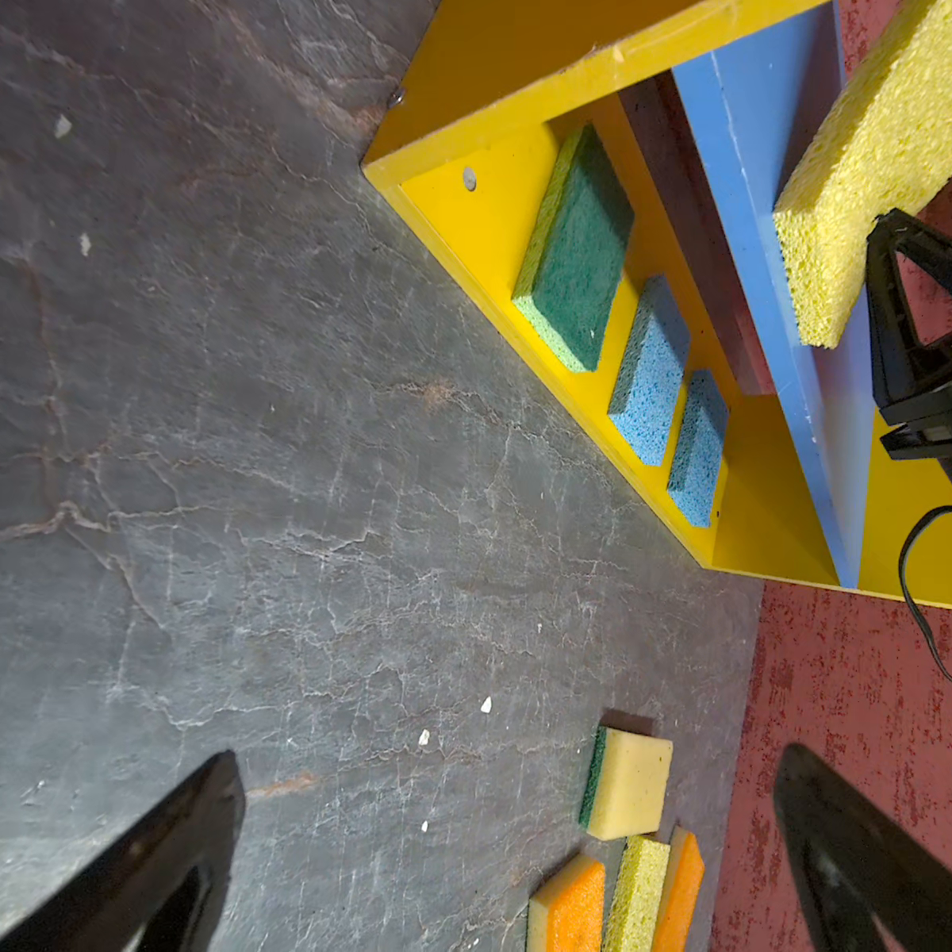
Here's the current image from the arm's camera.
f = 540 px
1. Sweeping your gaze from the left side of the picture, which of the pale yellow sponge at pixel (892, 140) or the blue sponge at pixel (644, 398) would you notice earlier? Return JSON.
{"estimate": "the blue sponge"}
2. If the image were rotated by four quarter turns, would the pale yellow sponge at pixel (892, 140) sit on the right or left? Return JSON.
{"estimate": "right"}
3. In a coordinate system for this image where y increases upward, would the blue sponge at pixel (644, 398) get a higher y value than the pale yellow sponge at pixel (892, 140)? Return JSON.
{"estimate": "no"}
